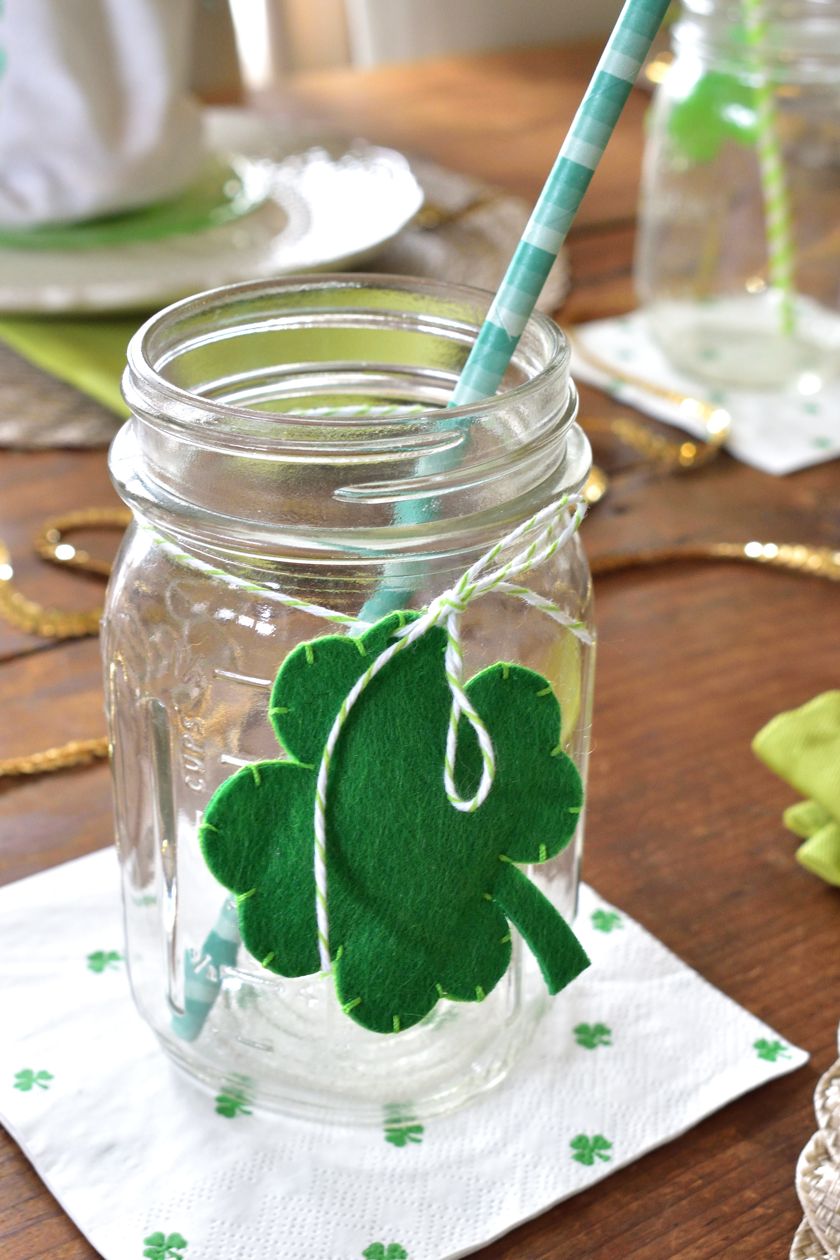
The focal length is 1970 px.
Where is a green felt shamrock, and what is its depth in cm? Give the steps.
Pixel: (401, 828)
Endpoints: (378, 624), (420, 1017)
Apparent size = √((420 − 378)² + (1017 − 624)²) = 395 px
Real size ≈ 6.1 cm
Depth = focal length × real size / apparent size = 1970 × 6.1 / 395 = 30.4 cm
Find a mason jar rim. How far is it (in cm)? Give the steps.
Pixel: (333, 445)
Endpoints: (132, 415), (582, 434)
Apparent size = √((582 − 132)² + (434 − 415)²) = 450 px
Real size ≈ 7.1 cm
Depth = focal length × real size / apparent size = 1970 × 7.1 / 450 = 31.1 cm
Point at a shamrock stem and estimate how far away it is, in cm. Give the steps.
Pixel: (539, 926)
Endpoints: (499, 863), (573, 978)
Apparent size = √((573 − 499)² + (978 − 863)²) = 137 px
Real size ≈ 2.2 cm
Depth = focal length × real size / apparent size = 1970 × 2.2 / 137 = 31.6 cm
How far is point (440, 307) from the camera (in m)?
0.349
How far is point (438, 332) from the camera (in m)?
0.352
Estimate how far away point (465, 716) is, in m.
0.303
